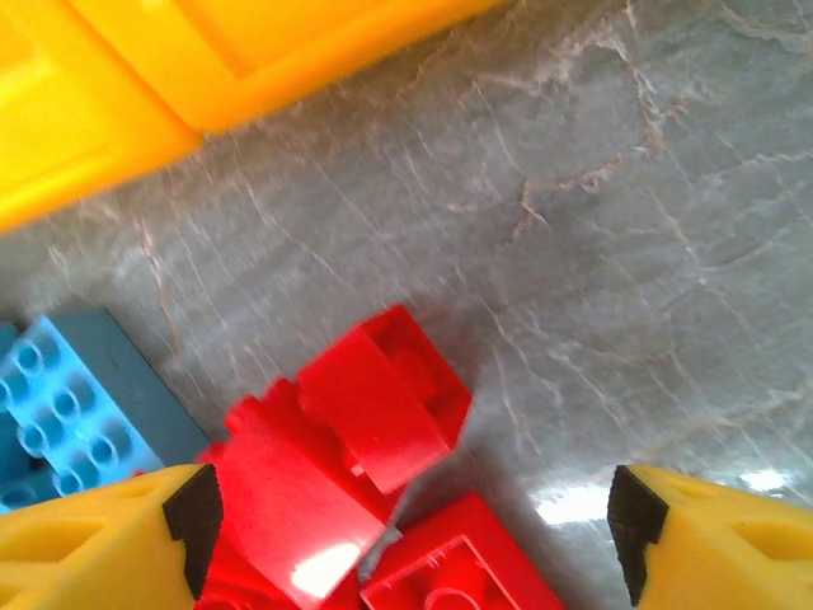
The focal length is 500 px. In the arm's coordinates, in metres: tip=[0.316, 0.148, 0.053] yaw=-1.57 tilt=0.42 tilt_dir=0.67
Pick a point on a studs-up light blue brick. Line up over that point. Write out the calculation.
Studs-up light blue brick: pixel (94, 412)
Spot straight below the gripper: (424, 468)
Error right in the picture ≈ -0.095 m
Error up in the picture ≈ 0.000 m
Picture right, in the arm's axes = (cos(yaw), sin(yaw)) = (cos(-1.57), sin(-1.57)) = (0.001, -1.000)
Picture up, in the arm's axes = (-sin(yaw), cos(yaw)) = (1.000, 0.001)
Move = error right × picture right + error up × picture up = -0.095 × (0.001, -1.000) + 0.000 × (1.000, 0.001) = (0.000, 0.095) m
Target = tip + move = (0.316, 0.148) + (0.000, 0.095) = (0.316, 0.243) m
Distance to move = √(0.000² + 0.095²) = 0.095 m
Already lined up (within 0.02 m)? 0.095 ≥ 0.02, so no
